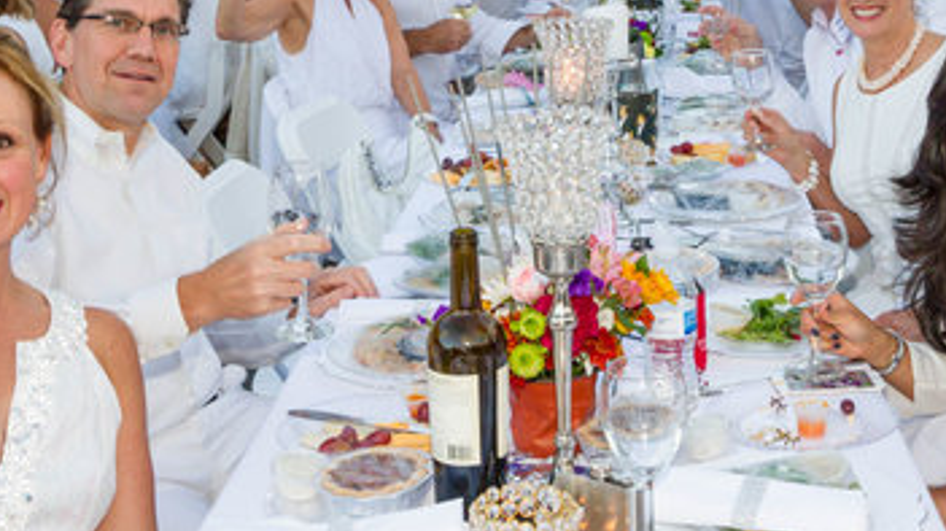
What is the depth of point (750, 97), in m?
3.709
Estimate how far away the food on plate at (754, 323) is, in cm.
224.0
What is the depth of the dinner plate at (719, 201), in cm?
296.3
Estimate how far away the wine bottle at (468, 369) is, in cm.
155.4
